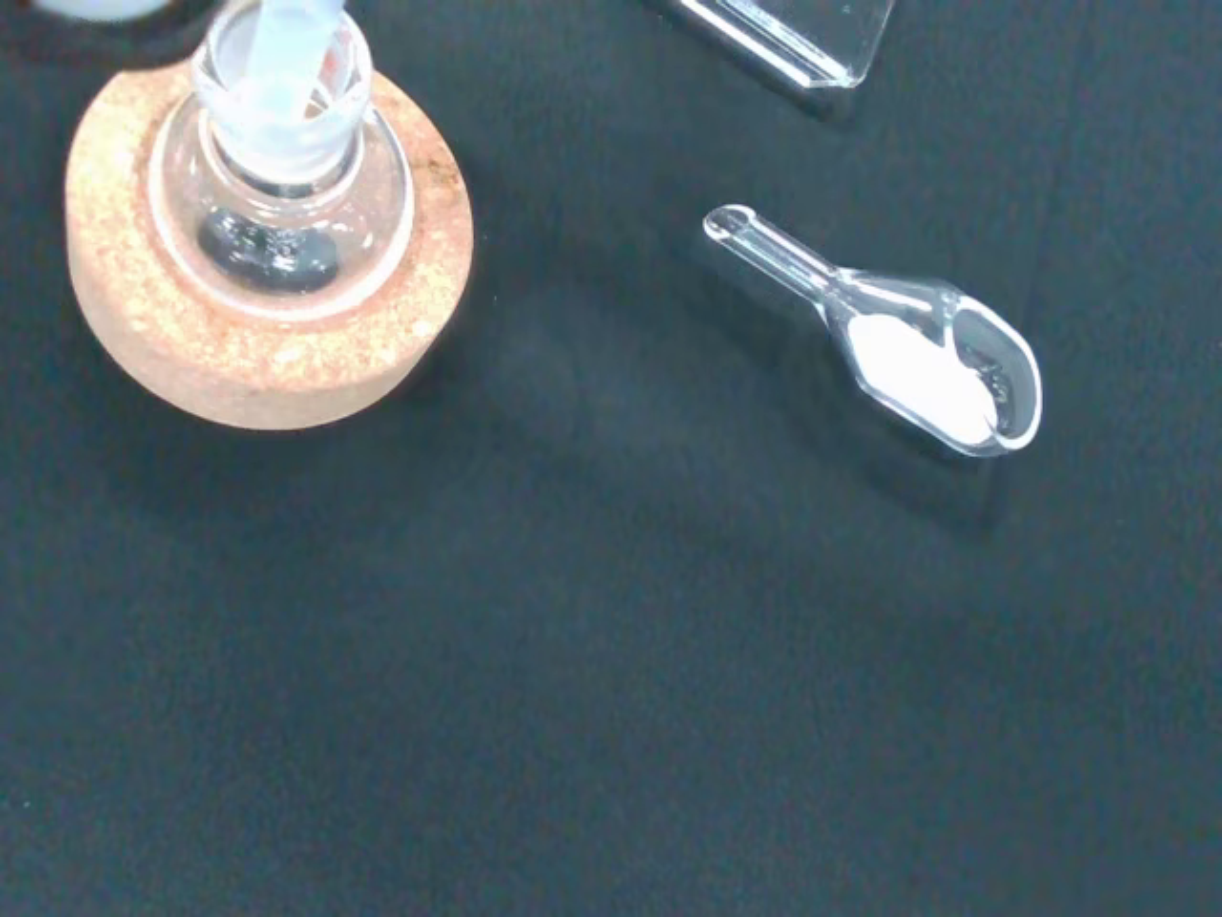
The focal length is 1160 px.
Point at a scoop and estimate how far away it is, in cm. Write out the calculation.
Location: (915, 363)
Opposite edges: (705, 217), (1041, 421)
Span in pixels = sqrt((1041 - 705)**2 + (421 - 217)**2) = 393 px
Physical span ~ 10.8 cm
Depth = focal length * physical span / span in pixels = 1160 * 10.8 / 393 = 31.9 cm
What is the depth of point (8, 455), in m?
0.23
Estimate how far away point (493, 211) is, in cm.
28.8
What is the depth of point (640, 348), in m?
0.29
